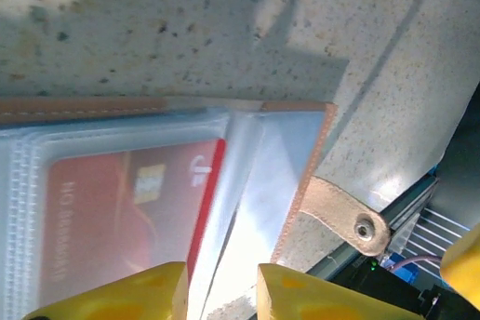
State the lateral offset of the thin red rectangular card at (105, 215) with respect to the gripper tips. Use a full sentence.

Taken left-right from the claw, the thin red rectangular card at (105, 215) is located 29 millimetres to the left.

